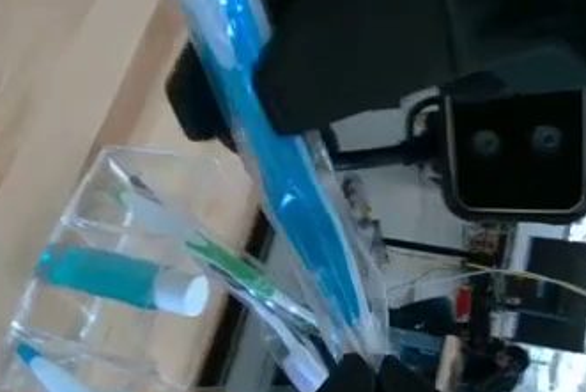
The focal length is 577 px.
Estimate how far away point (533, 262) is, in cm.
364.7
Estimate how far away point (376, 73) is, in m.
0.092
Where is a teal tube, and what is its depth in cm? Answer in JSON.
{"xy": [111, 277], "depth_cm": 31.1}
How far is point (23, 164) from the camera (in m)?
0.303
